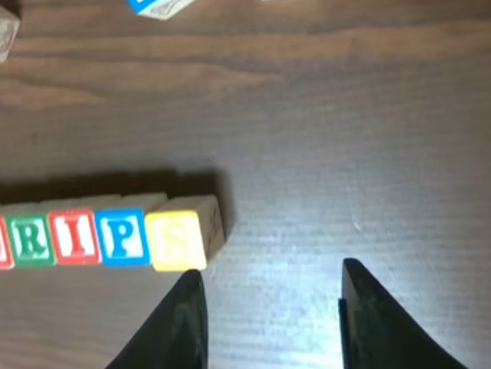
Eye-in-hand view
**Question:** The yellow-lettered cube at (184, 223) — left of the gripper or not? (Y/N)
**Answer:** Y

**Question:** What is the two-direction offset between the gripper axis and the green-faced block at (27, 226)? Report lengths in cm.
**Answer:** The gripper should go 13 centimeters left and 8 centimeters down.

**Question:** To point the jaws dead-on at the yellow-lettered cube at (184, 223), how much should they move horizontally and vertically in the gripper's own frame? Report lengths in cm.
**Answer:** It's 4 centimeters left and 6 centimeters down.

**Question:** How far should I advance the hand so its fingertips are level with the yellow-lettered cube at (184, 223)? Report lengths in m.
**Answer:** Approx. 0.12 meters.

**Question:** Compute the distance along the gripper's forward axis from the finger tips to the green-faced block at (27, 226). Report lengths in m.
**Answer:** Something like 0.14 meters.

